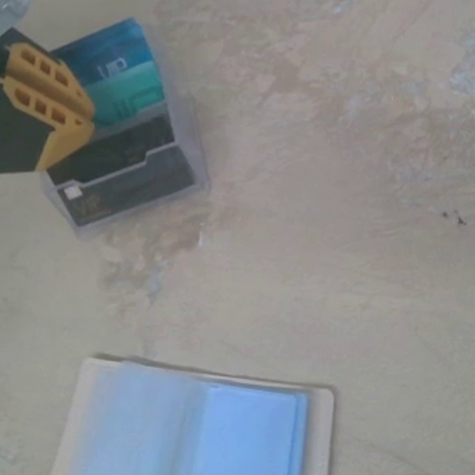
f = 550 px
sideways offset of the holder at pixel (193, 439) from fingertips - Left: 35 mm
the holder offset from the gripper tips along pointing direction - 132 mm
the holder offset above or below gripper aim (wrist camera) - Down: 205 mm
